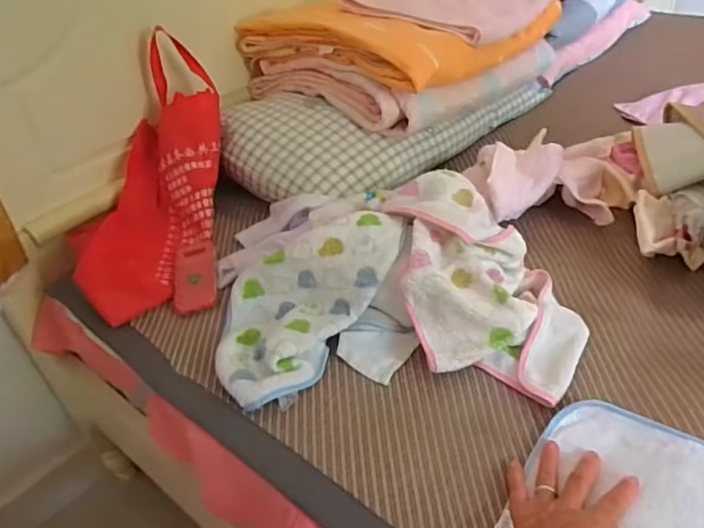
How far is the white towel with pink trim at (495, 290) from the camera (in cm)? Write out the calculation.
Edges: (395, 189), (553, 406)
Actual span ≈ 33.2 cm
Span in pixels = √((553 - 395)² + (406 - 189)²) = 268 px
Focal length ≈ 560 px
Distance = focal length · actual span / span in pixels = 560 · 33.2 / 268 = 69.4 cm
